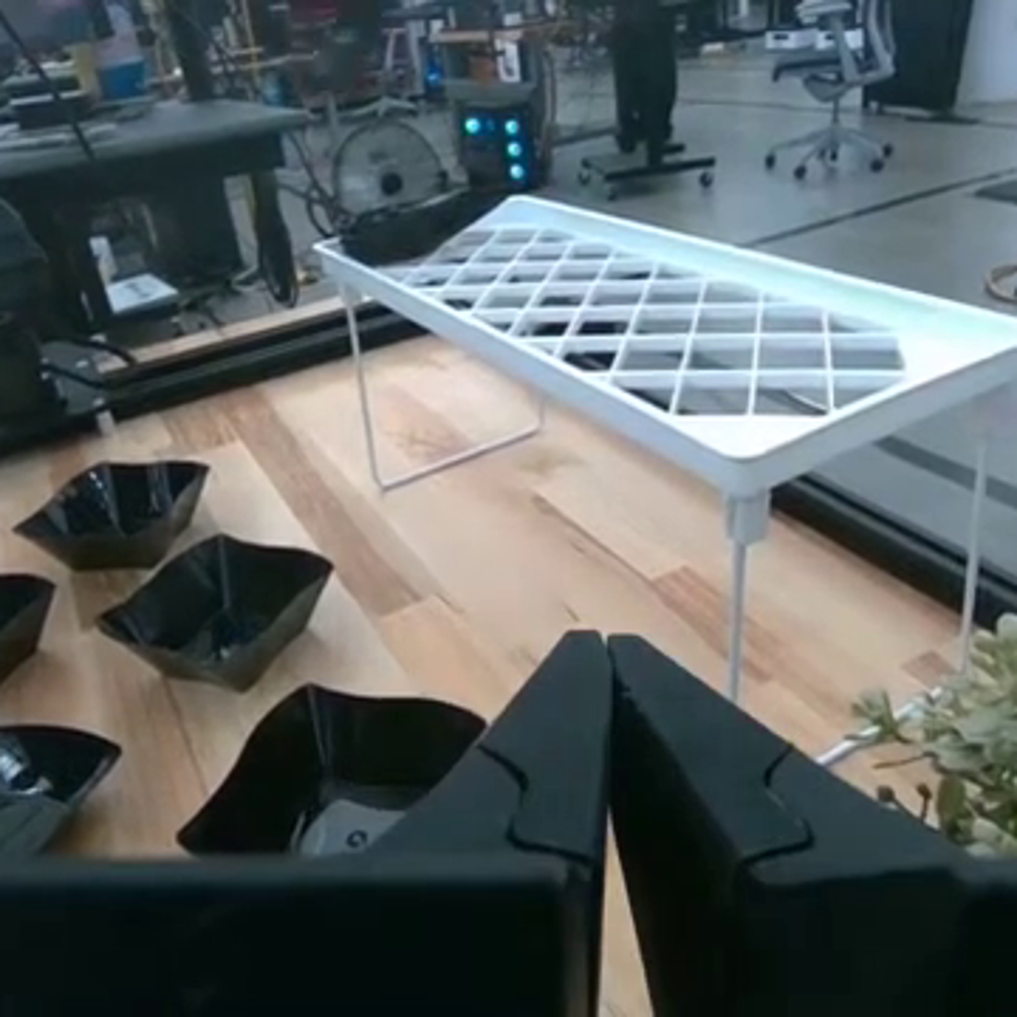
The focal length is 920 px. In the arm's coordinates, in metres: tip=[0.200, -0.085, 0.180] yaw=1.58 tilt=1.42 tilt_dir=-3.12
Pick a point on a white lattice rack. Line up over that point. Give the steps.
White lattice rack: pixel (747, 357)
Going straight down, the gripper lands: below the image
Error right in the image: about 0.066 m
Error up in the image: about 0.224 m
Image right, in the arm's axes = (cos(yaw), sin(yaw)) = (cos(1.58), sin(1.58)) = (-0.009, 1.000)
Image up, in the arm's axes = (-sin(yaw), cos(yaw)) = (-1.000, -0.009)
Move = error right * image right + error up * image up = 0.066 * (-0.009, 1.000) + 0.224 * (-1.000, -0.009) = (-0.225, 0.064) m
New position = tip + move = (0.200, -0.085) + (-0.225, 0.064) = (-0.025, -0.021) m
Length of the move = sqrt((-0.225)^2 + 0.064^2) = 0.234 m
Lined up before moving (within 0.02 m)? 0.234 >= 0.02, so no
